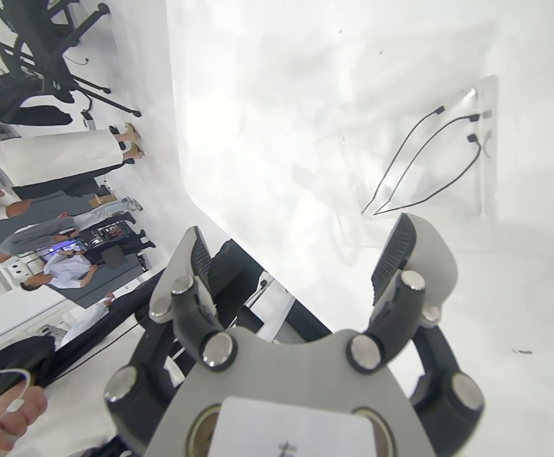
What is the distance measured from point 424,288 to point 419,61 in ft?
0.436

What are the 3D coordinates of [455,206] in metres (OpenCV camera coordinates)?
(0.118, -0.005, 0.141)

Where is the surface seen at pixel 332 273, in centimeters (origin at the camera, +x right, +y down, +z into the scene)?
(5.0, 7.7, 24.8)

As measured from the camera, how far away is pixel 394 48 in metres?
0.121

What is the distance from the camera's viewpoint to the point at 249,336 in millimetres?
64

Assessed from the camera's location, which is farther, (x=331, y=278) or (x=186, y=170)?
(x=186, y=170)

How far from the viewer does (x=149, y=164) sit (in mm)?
1944

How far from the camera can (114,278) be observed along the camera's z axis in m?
3.125

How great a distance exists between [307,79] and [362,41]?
45 mm

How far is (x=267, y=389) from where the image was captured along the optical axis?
5.3cm

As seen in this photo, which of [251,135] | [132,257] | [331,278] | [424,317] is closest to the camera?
[424,317]

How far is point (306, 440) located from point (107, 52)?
238.1 cm

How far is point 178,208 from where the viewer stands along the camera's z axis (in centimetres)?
203.6

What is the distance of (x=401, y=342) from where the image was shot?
0.202ft

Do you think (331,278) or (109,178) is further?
(109,178)

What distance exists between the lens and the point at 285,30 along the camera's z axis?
15.1 centimetres

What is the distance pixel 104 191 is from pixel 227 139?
3.870m

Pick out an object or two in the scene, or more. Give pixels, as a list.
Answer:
- clear plastic tray (488, 129)
